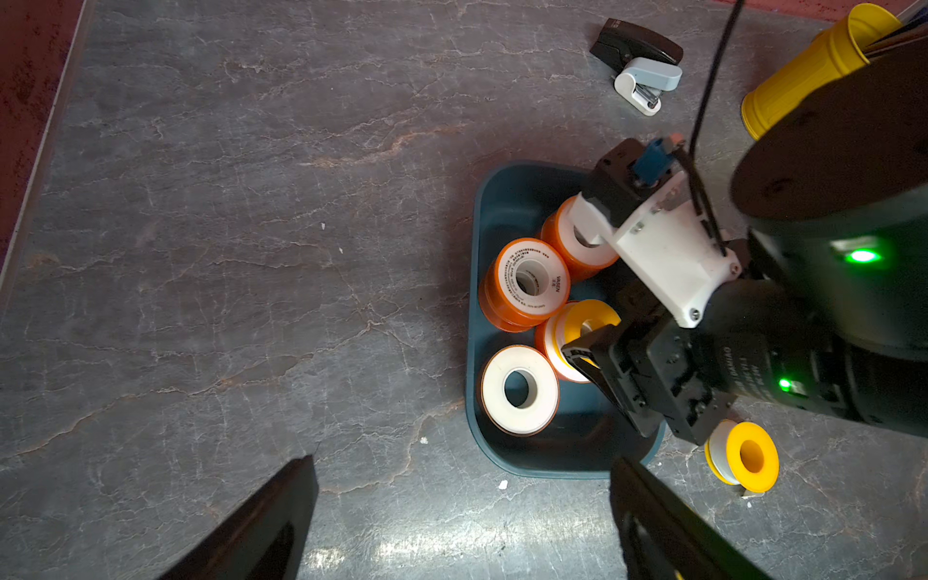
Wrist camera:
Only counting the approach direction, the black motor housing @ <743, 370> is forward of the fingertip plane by 5.7 centimeters.
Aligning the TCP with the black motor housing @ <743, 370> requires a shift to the right.
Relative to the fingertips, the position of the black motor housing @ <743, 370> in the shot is higher.
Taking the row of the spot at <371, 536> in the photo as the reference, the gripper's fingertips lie above it.
